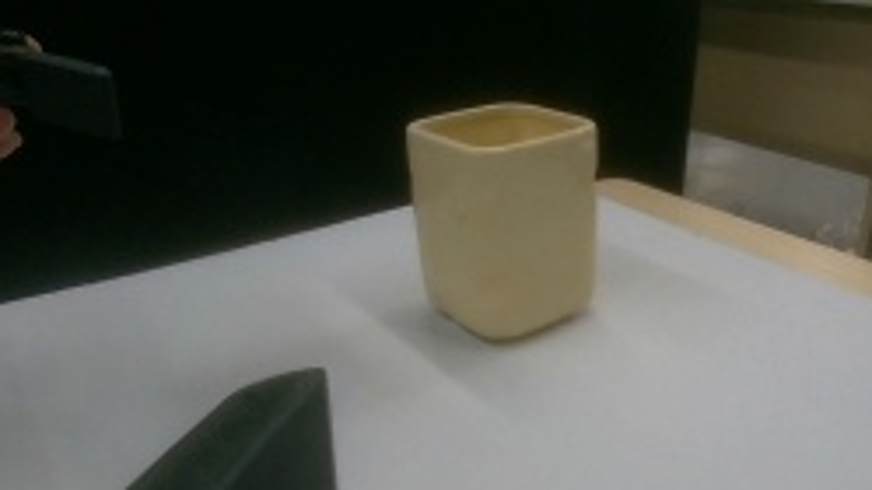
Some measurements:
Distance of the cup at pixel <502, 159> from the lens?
around 37.0 cm

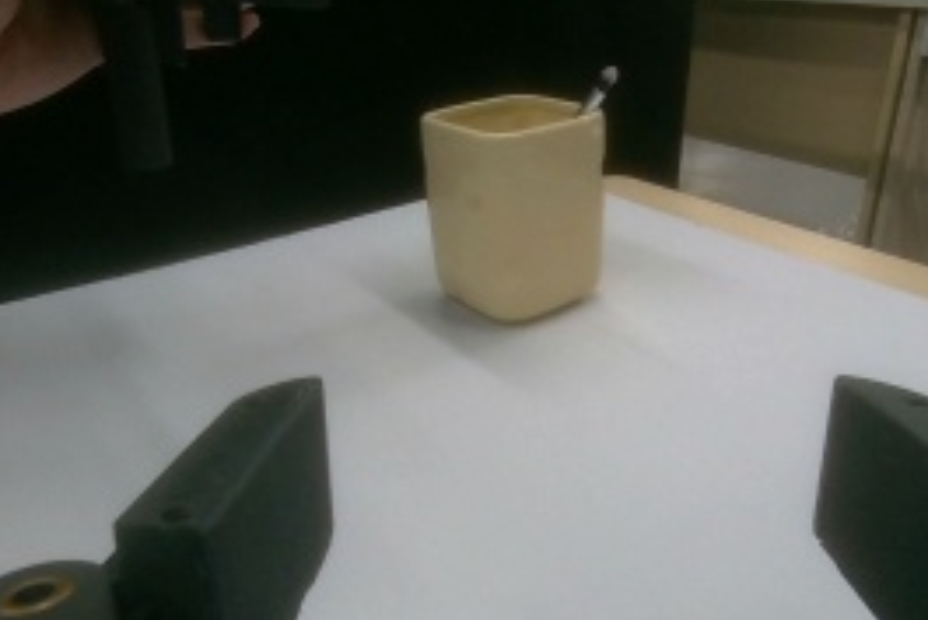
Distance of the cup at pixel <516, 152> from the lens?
around 38.8 cm

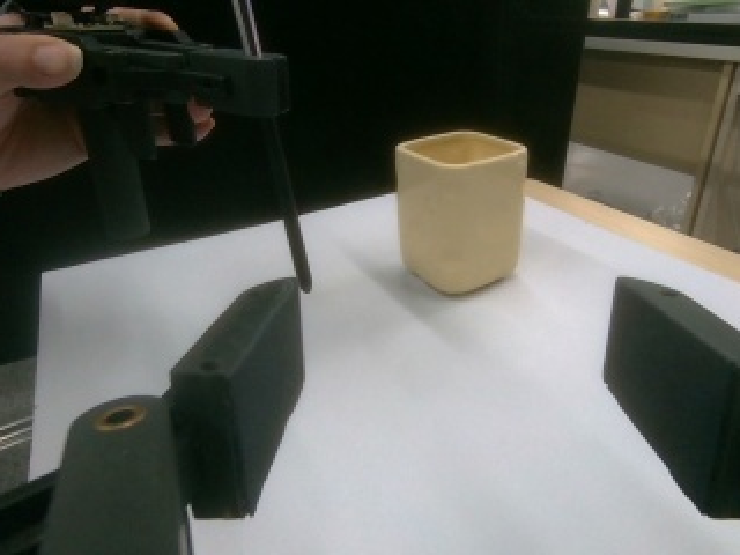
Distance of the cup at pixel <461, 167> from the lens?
around 35.1 cm

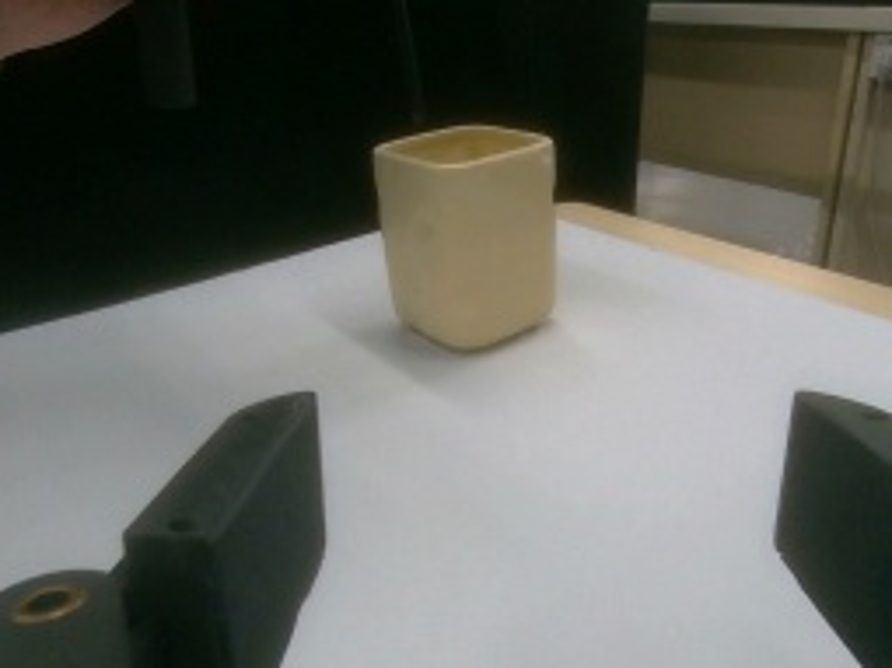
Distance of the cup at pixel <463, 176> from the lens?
around 39.1 cm

